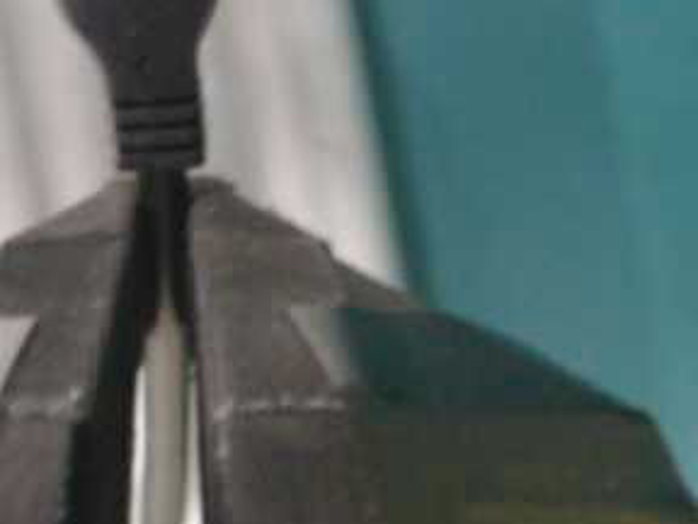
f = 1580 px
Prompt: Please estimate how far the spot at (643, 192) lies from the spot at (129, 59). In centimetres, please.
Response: roughly 12.6 centimetres

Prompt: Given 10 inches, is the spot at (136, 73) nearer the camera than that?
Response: Yes.

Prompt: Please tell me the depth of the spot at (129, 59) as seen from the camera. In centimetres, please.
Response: Looks like 15.2 centimetres.

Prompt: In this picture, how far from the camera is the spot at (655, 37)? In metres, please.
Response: About 0.255 metres from the camera.

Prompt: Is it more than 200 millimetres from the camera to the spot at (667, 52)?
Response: Yes.

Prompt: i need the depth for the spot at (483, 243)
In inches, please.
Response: Maybe 10.0 inches.

